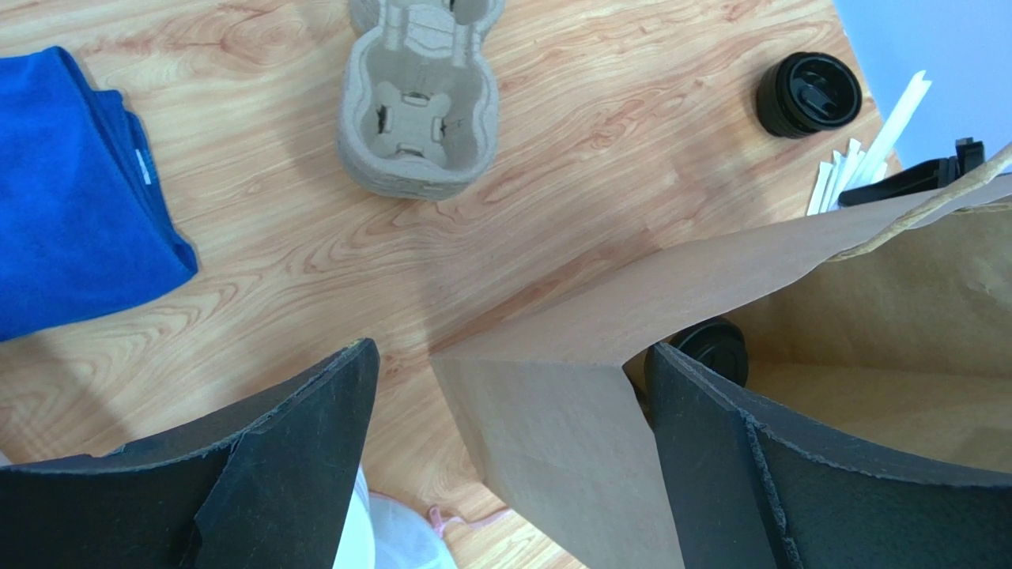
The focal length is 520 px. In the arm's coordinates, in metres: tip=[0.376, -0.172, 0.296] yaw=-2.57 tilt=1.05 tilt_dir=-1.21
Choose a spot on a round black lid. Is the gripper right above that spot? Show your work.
Round black lid: pixel (713, 346)
Going straight down, the gripper lands at: (389, 355)
Offset right in the image ≈ 0.214 m
Offset up in the image ≈ 0.009 m
Image right, in the arm's axes = (cos(yaw), sin(yaw)) = (cos(-2.57), sin(-2.57)) = (-0.841, -0.541)
Image up, in the arm's axes = (-sin(yaw), cos(yaw)) = (0.541, -0.841)
Move = offset right × image right + offset up × image up = 0.214 × (-0.841, -0.541) + 0.009 × (0.541, -0.841) = (-0.175, -0.123) m
New position = tip + move = (0.376, -0.172) + (-0.175, -0.123) = (0.201, -0.295) m
Distance to move = √((-0.175)² + (-0.123)²) = 0.214 m
Lined up (within 0.02 m)? 0.214 ≥ 0.02, so no
